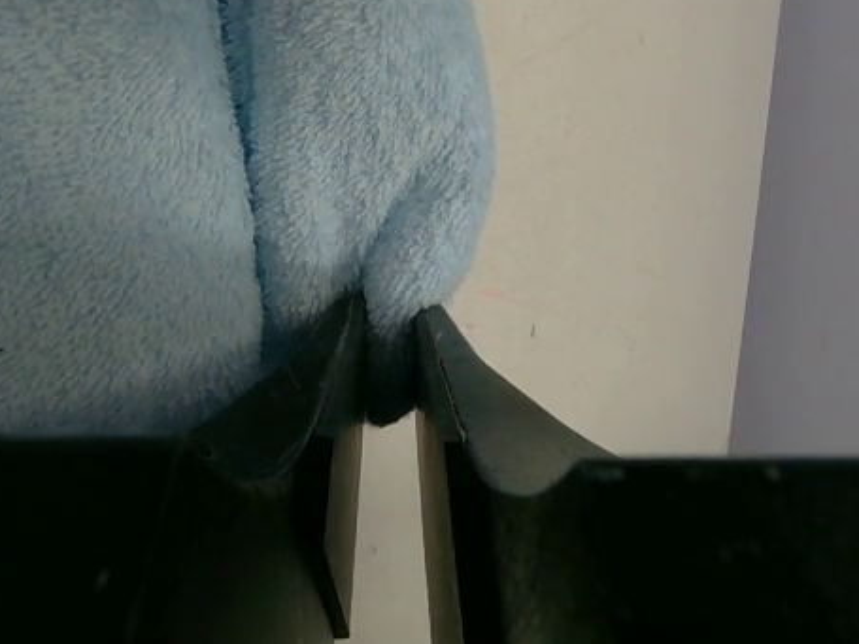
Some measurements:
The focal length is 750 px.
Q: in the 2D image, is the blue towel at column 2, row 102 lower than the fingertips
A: no
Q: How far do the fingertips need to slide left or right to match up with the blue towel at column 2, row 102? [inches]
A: 2.1 left
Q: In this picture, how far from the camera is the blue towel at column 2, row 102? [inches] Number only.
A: 4.0
